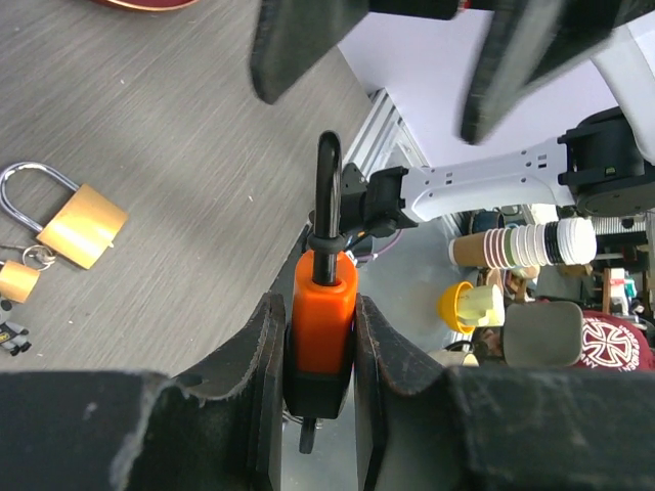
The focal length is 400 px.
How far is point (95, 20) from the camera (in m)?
0.41
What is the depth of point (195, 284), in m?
0.46
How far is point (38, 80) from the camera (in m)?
0.36
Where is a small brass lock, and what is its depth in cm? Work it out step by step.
Location: (18, 278)
Edges: (8, 299), (22, 264)
Apparent size = √((22 − 8)² + (299 − 264)²) = 38 px
True size ≈ 3.0 cm
Distance from the camera = focal length × true size / apparent size = 400 × 3.0 / 38 = 31.6 cm
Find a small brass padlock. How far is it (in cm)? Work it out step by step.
Location: (80, 232)
Edges: (37, 239), (72, 182)
Apparent size = √((72 − 37)² + (239 − 182)²) = 67 px
True size ≈ 6.1 cm
Distance from the camera = focal length × true size / apparent size = 400 × 6.1 / 67 = 36.4 cm
